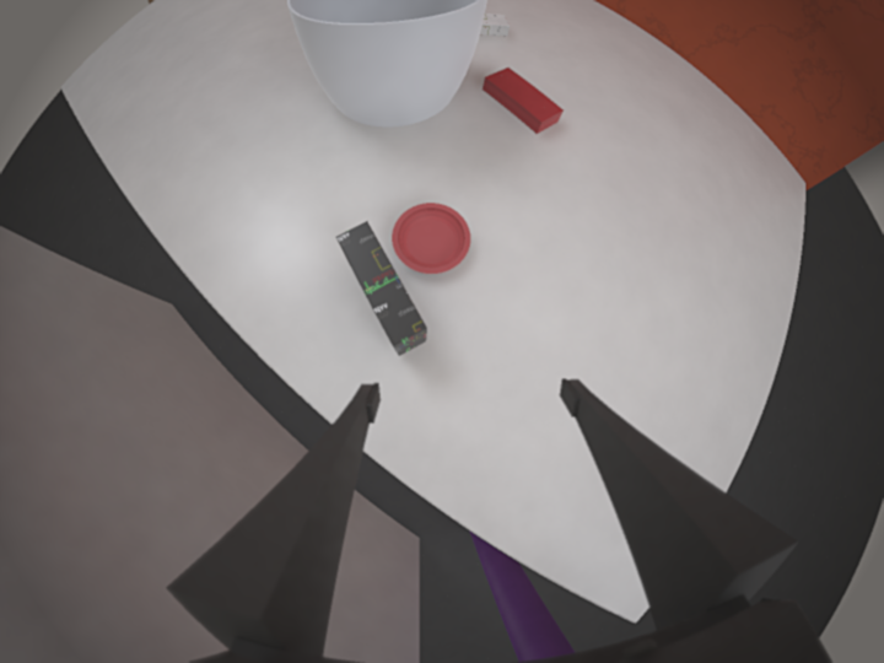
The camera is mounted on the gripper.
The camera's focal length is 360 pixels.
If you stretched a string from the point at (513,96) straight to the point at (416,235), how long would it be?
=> 17.6 cm
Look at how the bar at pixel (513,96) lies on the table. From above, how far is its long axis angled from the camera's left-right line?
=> 49 degrees
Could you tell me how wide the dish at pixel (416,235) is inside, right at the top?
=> 5.1 cm
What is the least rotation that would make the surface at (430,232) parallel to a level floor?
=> 0 degrees
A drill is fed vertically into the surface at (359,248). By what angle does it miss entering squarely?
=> 0 degrees
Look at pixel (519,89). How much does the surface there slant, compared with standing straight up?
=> 90 degrees
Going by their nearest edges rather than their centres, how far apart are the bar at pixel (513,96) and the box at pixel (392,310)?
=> 19.5 cm
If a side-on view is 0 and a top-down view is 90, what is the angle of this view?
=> 80 degrees
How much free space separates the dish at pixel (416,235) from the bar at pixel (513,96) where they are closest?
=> 12.9 cm
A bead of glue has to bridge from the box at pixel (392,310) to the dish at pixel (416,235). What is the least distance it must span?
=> 1.1 cm
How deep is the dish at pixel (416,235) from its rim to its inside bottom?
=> 0.8 cm
